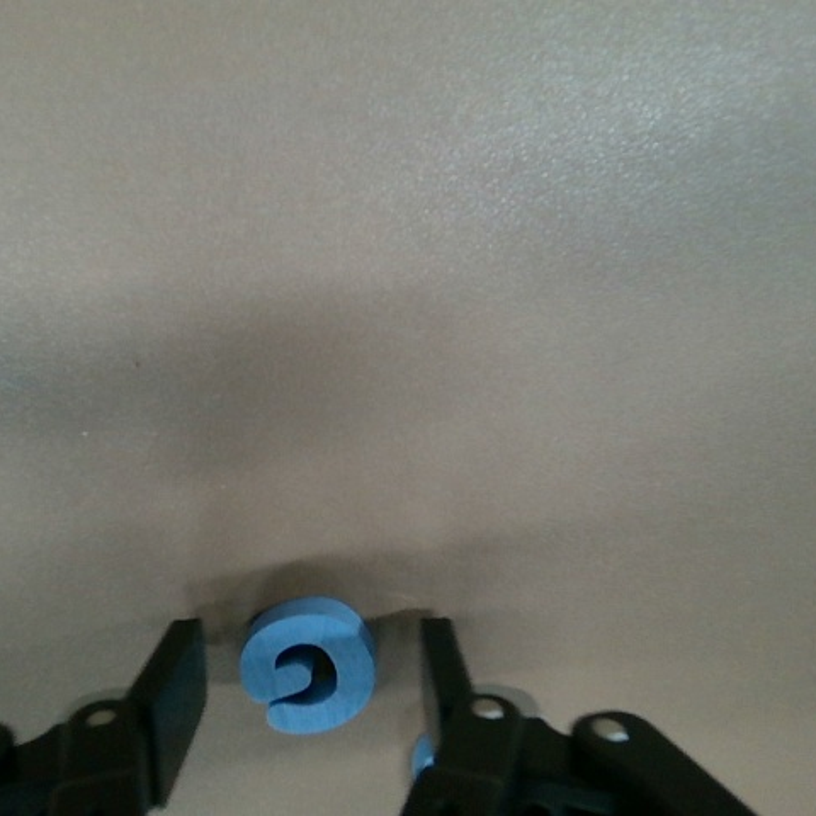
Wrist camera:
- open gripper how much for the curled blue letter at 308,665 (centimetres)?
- 3.2 cm wide.
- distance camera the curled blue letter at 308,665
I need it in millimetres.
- About 158 mm from the camera.
